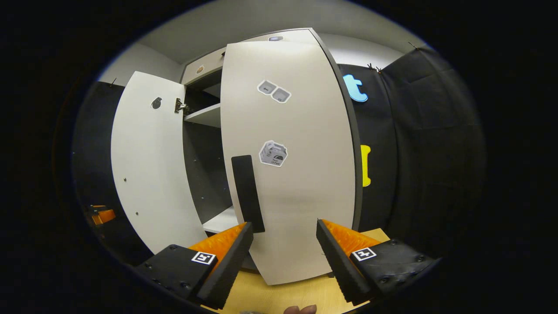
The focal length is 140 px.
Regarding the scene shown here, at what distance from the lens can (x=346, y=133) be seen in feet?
0.866

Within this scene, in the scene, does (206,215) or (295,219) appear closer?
(295,219)

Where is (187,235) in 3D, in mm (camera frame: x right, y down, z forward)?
(-292, 268, 308)

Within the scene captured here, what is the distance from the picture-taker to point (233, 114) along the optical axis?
28.3 cm

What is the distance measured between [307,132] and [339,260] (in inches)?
9.89

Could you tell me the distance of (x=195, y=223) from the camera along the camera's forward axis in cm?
36.8

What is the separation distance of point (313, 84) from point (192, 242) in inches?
24.17

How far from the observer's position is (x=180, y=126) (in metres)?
0.365

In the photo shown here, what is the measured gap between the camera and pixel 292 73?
26.5 centimetres

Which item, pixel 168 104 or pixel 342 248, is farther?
pixel 168 104

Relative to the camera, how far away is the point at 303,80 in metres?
0.265

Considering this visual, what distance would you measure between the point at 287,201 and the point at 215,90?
1.899ft

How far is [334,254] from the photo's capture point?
7.7 centimetres

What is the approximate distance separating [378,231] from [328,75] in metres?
0.907

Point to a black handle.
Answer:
[247,194]

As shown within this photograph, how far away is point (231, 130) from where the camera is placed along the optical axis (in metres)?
0.285

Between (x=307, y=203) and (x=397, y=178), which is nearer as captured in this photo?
(x=307, y=203)

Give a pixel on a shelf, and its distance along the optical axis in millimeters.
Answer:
(205, 115), 411 millimeters

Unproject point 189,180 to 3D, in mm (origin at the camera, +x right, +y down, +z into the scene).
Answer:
(-303, 76, 395)
